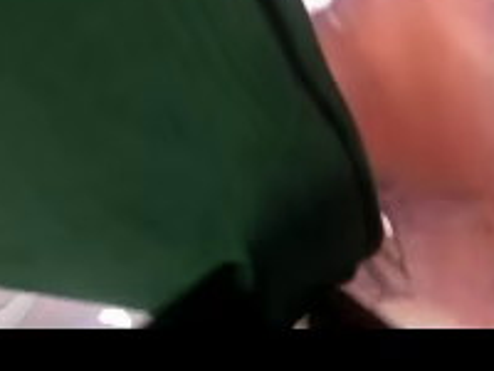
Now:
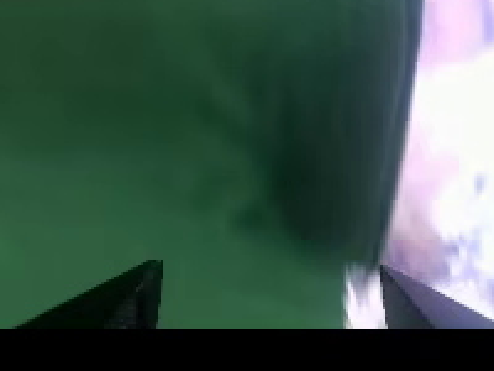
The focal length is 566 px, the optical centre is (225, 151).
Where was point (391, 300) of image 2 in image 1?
on the gripper
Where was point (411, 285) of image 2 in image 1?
on the gripper
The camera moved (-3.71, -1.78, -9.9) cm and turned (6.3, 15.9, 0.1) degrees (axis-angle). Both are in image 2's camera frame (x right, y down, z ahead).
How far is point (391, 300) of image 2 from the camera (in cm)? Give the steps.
In image 1: it moves with the camera, so can't triangulate
Depth by eye ≈ 14.9 cm
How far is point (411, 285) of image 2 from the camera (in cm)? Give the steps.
In image 1: it moves with the camera, so can't triangulate
Depth by eye ≈ 14.3 cm
